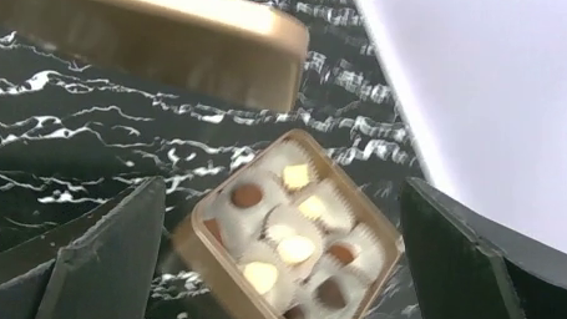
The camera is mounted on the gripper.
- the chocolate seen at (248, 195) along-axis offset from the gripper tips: 0.197 meters
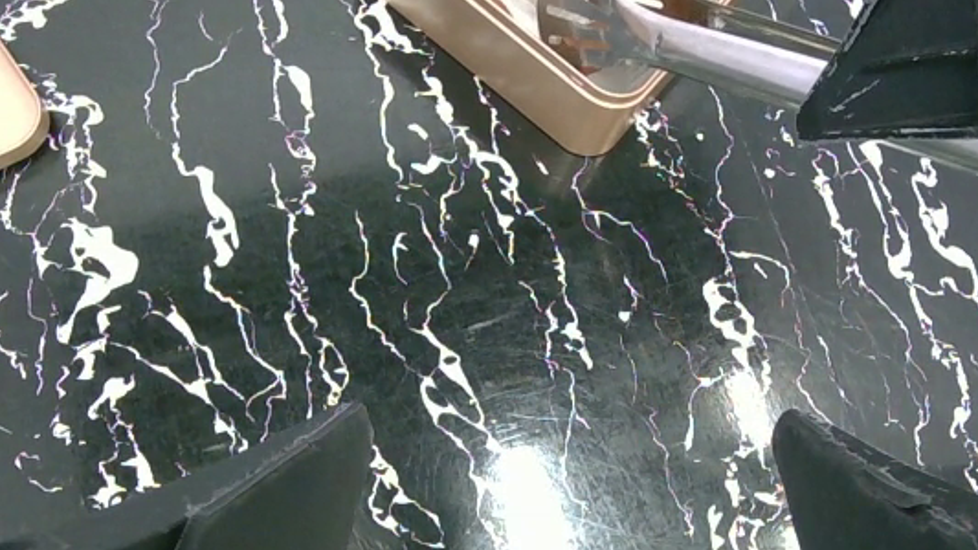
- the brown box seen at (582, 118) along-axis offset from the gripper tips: 0.247 meters
